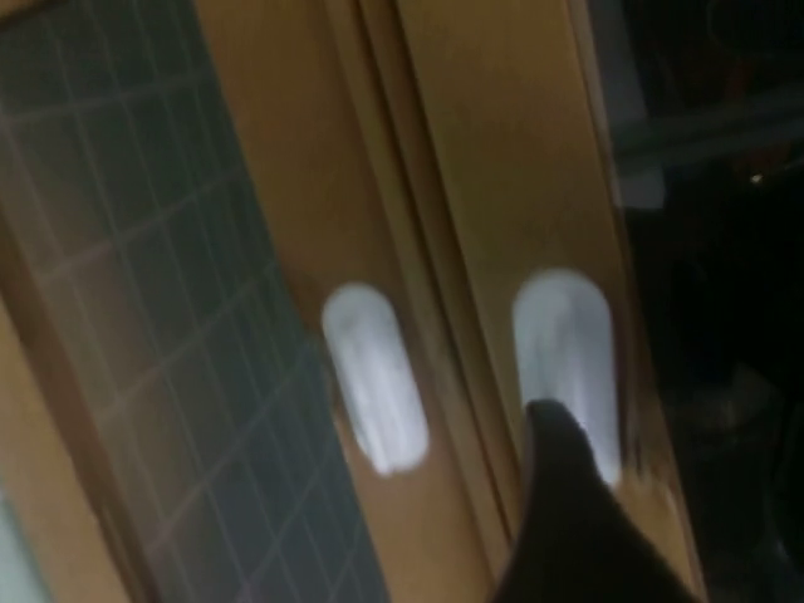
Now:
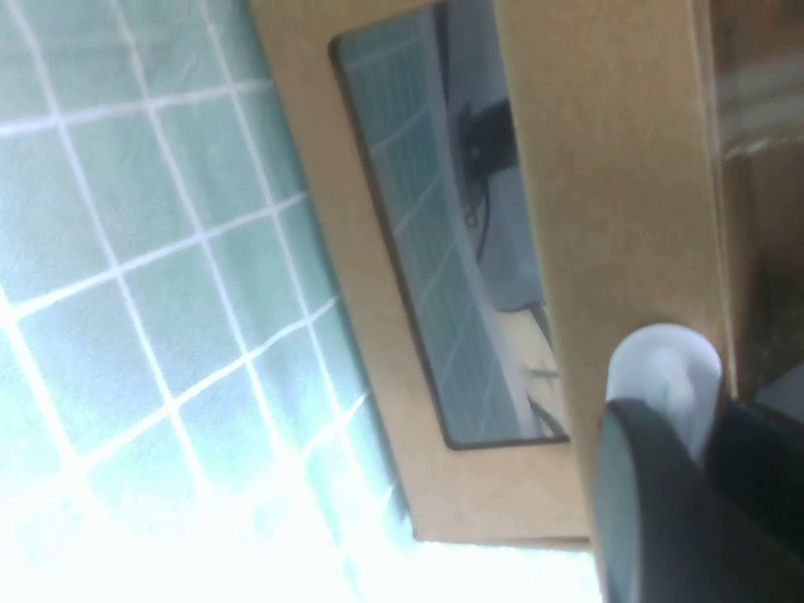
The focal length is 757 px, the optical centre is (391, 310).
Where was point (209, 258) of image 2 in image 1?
out of view
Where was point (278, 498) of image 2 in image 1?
out of view
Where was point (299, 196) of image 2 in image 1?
out of view
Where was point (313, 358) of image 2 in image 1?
out of view
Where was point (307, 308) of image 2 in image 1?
out of view
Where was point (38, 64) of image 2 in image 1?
out of view
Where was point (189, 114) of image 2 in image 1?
out of view
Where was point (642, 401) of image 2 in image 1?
moved
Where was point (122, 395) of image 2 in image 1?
out of view
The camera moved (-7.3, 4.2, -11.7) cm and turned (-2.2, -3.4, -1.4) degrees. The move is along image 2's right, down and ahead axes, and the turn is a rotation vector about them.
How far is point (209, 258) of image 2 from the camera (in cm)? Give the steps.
In image 1: out of view, so can't triangulate
Depth by eye ~ 26.9 cm
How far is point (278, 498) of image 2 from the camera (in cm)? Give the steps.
In image 1: out of view, so can't triangulate
Depth by eye ~ 28.6 cm
